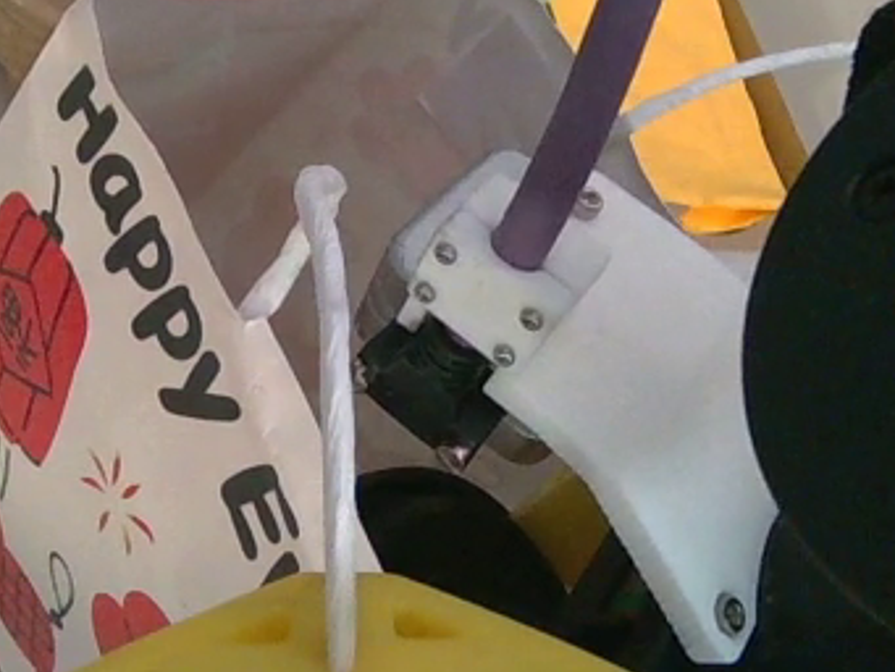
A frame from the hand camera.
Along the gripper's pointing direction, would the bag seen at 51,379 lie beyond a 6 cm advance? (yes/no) Yes
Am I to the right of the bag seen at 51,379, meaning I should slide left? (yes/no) Yes
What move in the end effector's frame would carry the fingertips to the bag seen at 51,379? 5.9 cm to the left / 4.5 cm down / 11.0 cm forward
